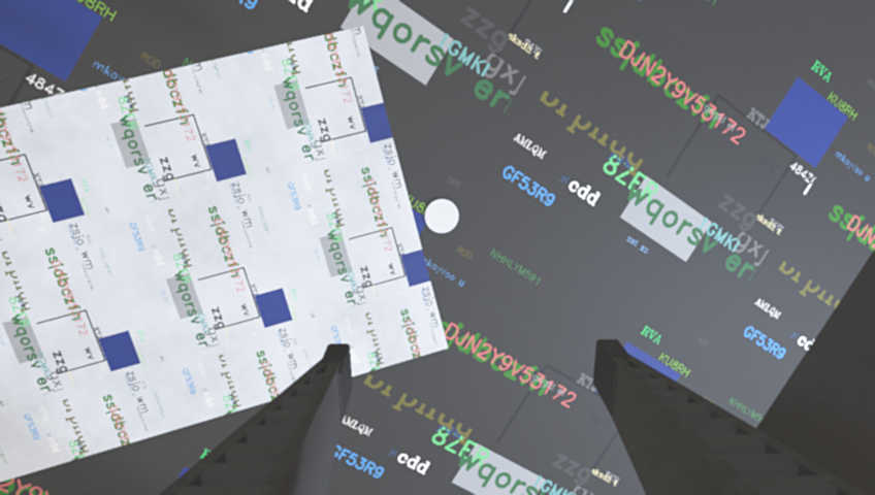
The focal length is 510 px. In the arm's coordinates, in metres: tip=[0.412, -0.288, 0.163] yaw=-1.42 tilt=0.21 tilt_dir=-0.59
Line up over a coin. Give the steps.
Coin: at (442, 216)
Spot straight below the gripper: (408, 254)
Error right in the picture: about 0.022 m
Error up in the picture: about 0.024 m
Picture right, in the arm's axes = (cos(yaw), sin(yaw)) = (cos(-1.42), sin(-1.42)) = (0.150, -0.989)
Picture up, in the arm's axes = (-sin(yaw), cos(yaw)) = (0.989, 0.150)
Move = error right * picture right + error up * picture up = 0.022 * (0.150, -0.989) + 0.024 * (0.989, 0.150) = (0.027, -0.018) m
Target = tip + move = (0.412, -0.288) + (0.027, -0.018) = (0.439, -0.306) m
Length of the move = sqrt(0.027^2 + (-0.018)^2) = 0.032 m
Lined up before the move (within 0.02 m)? 0.032 >= 0.02, so no
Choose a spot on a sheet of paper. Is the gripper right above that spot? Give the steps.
Sheet of paper: at (199, 246)
Spot straight below the gripper: (408, 254)
Error right in the picture: about -0.127 m
Error up in the picture: about 0.009 m
Picture right, in the arm's axes = (cos(yaw), sin(yaw)) = (cos(-1.42), sin(-1.42)) = (0.150, -0.989)
Picture up, in the arm's axes = (-sin(yaw), cos(yaw)) = (0.989, 0.150)
Move = error right * picture right + error up * picture up = -0.127 * (0.150, -0.989) + 0.009 * (0.989, 0.150) = (-0.010, 0.127) m
Target = tip + move = (0.412, -0.288) + (-0.010, 0.127) = (0.402, -0.161) m
Length of the move = sqrt((-0.010)^2 + 0.127^2) = 0.127 m
Lined up (within 0.02 m)? 0.127 >= 0.02, so no
